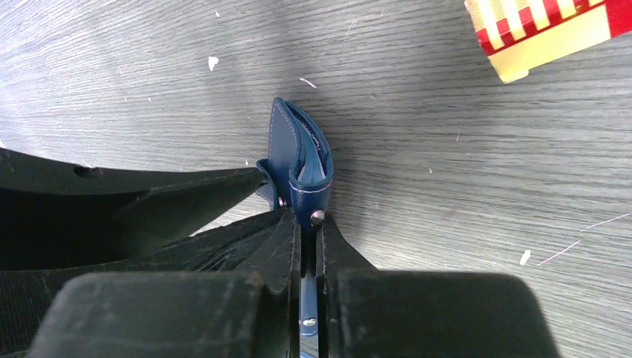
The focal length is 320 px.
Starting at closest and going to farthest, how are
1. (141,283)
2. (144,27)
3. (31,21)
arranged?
(141,283) < (144,27) < (31,21)

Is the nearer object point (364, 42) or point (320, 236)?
point (320, 236)

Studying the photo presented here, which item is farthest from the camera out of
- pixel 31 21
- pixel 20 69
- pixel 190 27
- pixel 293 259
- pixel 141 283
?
pixel 20 69

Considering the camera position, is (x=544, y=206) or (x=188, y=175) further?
(x=188, y=175)

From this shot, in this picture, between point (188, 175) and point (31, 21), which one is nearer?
point (188, 175)

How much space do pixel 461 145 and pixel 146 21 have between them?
0.196 m

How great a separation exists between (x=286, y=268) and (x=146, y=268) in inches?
2.44

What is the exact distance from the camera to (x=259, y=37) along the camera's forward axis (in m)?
0.158

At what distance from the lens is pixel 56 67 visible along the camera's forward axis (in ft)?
0.966

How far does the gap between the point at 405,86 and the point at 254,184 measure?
3.60 inches

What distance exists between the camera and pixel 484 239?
14.4 cm

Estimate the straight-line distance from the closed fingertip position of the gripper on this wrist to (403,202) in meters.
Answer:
0.046

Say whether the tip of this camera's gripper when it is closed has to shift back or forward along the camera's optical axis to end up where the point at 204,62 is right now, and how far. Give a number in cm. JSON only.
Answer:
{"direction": "forward", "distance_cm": 3.7}

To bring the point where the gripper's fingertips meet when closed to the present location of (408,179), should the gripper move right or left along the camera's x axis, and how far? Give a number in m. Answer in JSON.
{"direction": "right", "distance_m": 0.045}

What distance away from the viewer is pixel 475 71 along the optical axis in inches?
4.52

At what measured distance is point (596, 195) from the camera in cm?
11.2

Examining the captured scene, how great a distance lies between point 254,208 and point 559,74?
18.4 centimetres

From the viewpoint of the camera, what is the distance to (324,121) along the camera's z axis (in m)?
0.161

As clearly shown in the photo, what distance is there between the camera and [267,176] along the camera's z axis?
0.174 meters

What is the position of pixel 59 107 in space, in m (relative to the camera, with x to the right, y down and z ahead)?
(-0.271, -0.077, 0.334)

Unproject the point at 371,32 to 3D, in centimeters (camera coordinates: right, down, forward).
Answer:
(2.1, -5.9, 12.8)

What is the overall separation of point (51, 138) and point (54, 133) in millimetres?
22

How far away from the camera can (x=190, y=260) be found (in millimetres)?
121

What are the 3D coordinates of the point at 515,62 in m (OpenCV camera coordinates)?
(0.057, -0.034, 0.092)

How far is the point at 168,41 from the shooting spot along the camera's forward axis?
195mm

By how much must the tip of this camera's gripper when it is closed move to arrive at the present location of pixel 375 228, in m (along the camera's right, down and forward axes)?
(0.034, 0.010, 0.027)
